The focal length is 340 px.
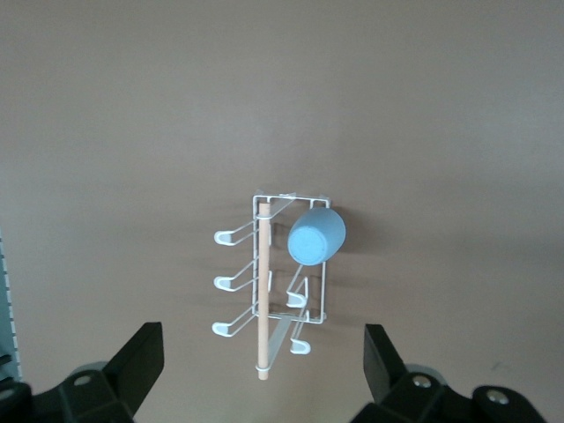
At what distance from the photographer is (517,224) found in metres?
0.53

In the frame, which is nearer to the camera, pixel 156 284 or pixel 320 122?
pixel 320 122

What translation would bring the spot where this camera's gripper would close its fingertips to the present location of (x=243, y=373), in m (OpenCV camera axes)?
(-0.073, 0.259, 0.527)

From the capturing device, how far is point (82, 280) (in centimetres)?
74.0

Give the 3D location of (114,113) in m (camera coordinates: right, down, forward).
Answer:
(-0.327, -0.196, 0.650)

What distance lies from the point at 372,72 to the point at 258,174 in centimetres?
25.1

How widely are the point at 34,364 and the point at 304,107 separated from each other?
869mm

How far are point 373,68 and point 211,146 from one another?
30.3 cm

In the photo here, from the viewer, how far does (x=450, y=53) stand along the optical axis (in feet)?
1.66

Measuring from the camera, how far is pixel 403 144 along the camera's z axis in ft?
1.79

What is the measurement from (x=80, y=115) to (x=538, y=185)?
0.81 meters

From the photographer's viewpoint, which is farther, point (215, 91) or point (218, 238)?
point (215, 91)

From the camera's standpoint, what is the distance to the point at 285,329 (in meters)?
0.59

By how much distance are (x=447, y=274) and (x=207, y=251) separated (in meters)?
0.43

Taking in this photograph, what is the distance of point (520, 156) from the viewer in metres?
0.51

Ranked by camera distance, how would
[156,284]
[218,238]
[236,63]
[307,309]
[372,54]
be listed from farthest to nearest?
1. [156,284]
2. [307,309]
3. [236,63]
4. [372,54]
5. [218,238]

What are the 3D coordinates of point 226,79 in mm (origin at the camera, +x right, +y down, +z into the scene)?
(-100, -235, 591)

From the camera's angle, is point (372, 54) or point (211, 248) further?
point (211, 248)

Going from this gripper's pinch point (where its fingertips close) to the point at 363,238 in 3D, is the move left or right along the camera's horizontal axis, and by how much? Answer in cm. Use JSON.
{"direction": "right", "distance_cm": 14.5}

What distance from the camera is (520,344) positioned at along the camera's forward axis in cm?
55.9

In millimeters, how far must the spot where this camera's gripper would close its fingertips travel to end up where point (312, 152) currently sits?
453

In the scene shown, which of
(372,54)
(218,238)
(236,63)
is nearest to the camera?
(218,238)

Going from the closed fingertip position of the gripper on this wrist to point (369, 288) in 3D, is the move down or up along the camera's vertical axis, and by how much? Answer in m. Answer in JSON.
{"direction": "down", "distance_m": 0.067}

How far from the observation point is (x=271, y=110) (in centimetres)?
58.3

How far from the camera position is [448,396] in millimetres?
102

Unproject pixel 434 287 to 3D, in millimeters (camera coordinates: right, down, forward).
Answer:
(252, 122, 574)

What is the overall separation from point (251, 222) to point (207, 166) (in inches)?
5.20
